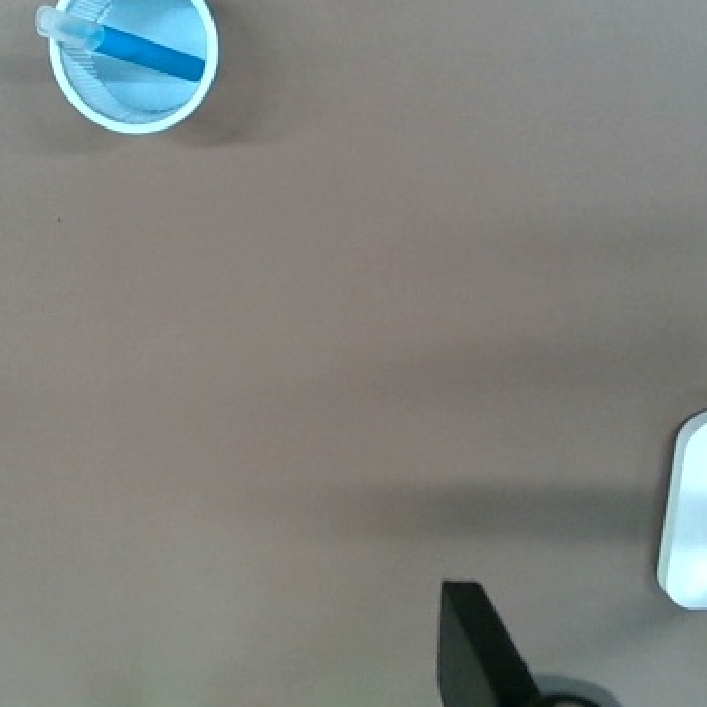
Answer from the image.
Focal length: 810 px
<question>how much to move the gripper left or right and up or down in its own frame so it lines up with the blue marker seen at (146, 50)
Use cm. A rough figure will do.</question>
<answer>left 5 cm and up 17 cm</answer>
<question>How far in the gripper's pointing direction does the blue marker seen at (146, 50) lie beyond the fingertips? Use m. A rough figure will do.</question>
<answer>approximately 0.32 m</answer>
